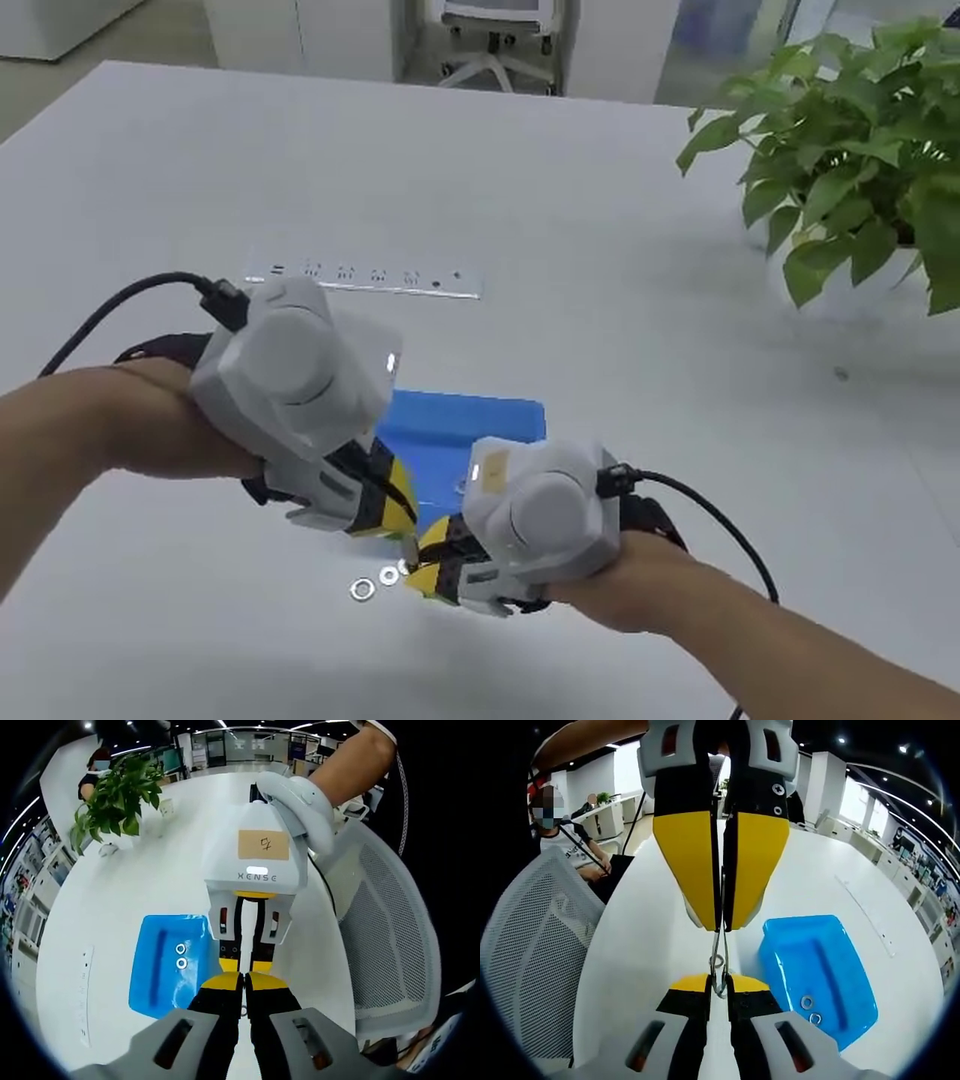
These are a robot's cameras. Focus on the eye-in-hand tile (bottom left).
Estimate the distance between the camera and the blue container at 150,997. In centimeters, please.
About 20.1 cm
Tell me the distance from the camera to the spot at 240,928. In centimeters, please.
About 16.9 cm
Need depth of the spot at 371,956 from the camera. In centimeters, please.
About 22.8 cm
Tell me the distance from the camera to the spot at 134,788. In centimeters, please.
About 30.8 cm
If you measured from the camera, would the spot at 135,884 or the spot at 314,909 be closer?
The spot at 314,909
